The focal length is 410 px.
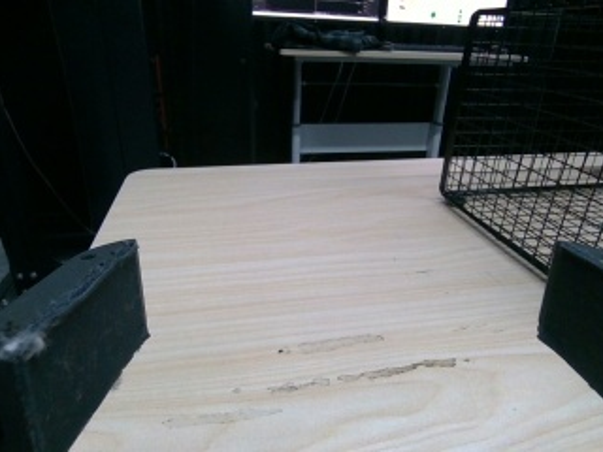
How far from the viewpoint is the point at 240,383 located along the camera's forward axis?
192 millimetres

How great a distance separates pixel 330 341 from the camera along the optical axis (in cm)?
21.9

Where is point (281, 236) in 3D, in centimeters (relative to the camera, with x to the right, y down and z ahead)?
(-1.6, 0.8, 33.1)

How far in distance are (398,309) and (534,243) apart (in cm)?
15.7

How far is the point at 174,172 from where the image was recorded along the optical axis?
458mm

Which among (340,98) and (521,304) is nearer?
(521,304)

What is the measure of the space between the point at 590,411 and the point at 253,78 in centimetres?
191.3

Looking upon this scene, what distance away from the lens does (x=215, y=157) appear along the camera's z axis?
200.4cm

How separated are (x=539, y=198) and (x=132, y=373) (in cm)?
40.9

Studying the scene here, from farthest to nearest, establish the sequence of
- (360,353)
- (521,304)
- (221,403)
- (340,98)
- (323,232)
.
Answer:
1. (340,98)
2. (323,232)
3. (521,304)
4. (360,353)
5. (221,403)

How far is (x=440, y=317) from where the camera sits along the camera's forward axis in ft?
0.786

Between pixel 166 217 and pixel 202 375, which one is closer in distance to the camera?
pixel 202 375

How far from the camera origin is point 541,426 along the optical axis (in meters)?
0.171

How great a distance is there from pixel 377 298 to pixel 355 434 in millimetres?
100

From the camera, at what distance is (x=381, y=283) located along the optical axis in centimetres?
27.2

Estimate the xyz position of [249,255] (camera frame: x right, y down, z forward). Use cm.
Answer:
(-3.8, 2.1, 30.1)

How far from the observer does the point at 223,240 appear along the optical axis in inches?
12.67

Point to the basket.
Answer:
(564, 142)
